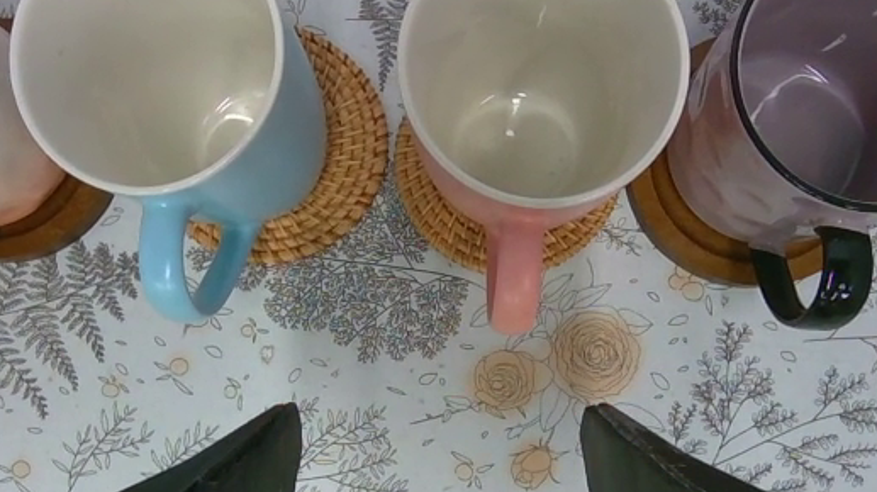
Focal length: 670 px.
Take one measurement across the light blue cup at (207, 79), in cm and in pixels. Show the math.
True size ≈ 7.6 cm
Endpoints: (71, 176), (287, 23)
Size in pixels = √((287 - 71)² + (176 - 23)²) = 265 px
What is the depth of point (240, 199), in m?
0.219
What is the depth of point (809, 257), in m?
0.276
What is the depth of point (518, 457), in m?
0.291
